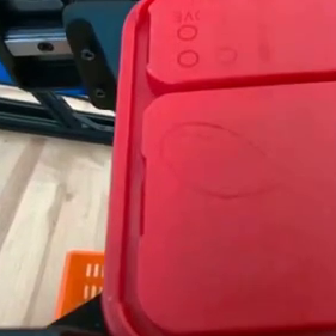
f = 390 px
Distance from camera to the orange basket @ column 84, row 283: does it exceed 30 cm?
yep
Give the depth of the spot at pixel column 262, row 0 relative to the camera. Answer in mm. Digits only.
68
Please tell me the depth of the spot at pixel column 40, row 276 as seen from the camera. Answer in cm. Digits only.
40.7
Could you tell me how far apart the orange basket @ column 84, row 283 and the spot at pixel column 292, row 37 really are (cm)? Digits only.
35.4
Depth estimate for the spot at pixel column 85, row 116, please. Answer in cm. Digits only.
69.1
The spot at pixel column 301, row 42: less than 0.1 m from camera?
yep
